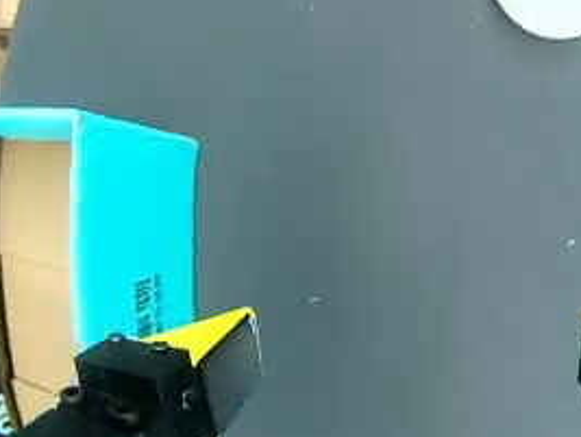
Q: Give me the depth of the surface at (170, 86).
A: About 32.7 cm.
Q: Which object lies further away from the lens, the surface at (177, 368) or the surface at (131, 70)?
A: The surface at (131, 70).
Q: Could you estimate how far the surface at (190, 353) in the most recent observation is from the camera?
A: About 9.6 cm.
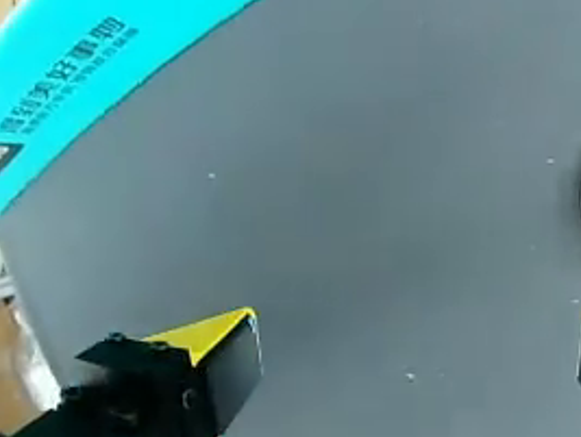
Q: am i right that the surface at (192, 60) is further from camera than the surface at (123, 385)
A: Yes.
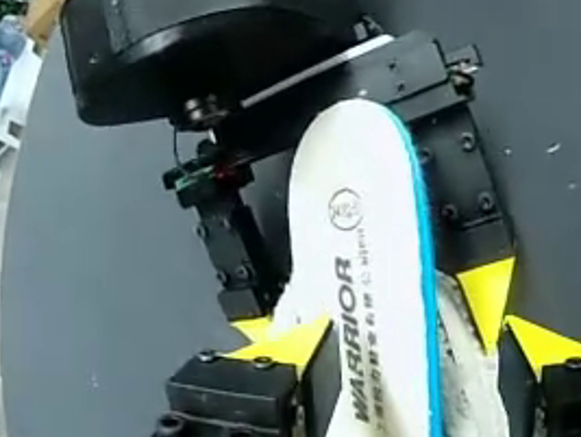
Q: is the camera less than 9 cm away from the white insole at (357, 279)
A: No.
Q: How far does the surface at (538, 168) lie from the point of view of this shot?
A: About 16.3 cm.
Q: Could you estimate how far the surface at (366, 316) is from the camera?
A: About 12.7 cm.
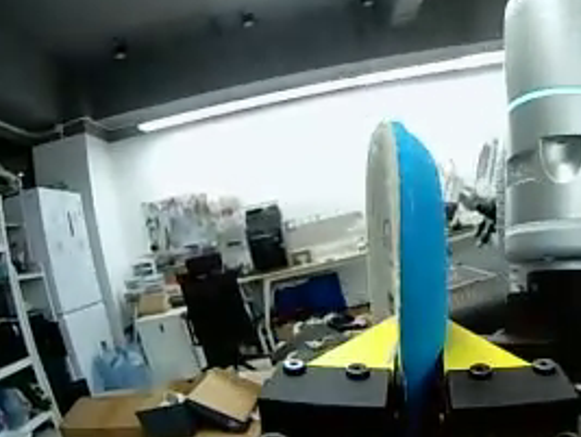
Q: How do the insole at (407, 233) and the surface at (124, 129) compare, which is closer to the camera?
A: The insole at (407, 233).
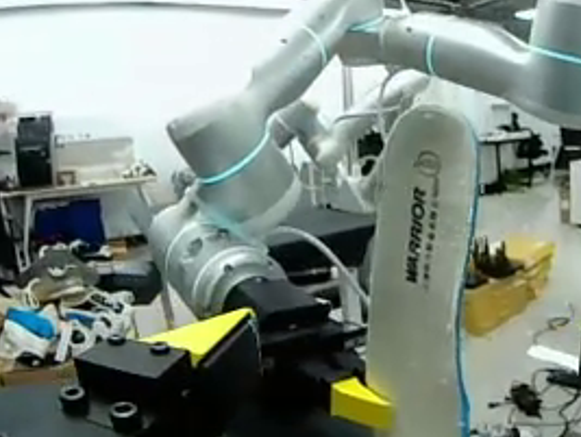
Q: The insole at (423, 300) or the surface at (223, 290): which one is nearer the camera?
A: The insole at (423, 300).
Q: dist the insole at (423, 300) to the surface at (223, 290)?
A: About 22.7 cm.
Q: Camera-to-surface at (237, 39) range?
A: About 480.2 cm.
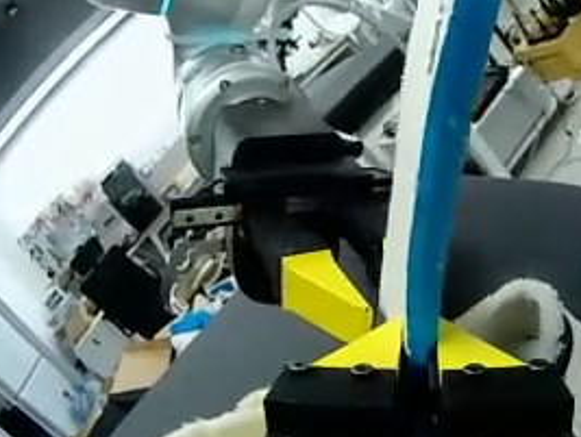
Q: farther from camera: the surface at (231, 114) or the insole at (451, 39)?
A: The surface at (231, 114).
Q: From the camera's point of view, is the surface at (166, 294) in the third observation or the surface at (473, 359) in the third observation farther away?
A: The surface at (166, 294) in the third observation.
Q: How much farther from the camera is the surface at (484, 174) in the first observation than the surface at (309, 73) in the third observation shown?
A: 14.8 cm.
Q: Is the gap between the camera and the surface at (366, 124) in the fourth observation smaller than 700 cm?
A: Yes.
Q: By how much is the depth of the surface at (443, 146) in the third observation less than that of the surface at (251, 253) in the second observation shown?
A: 17.5 cm.
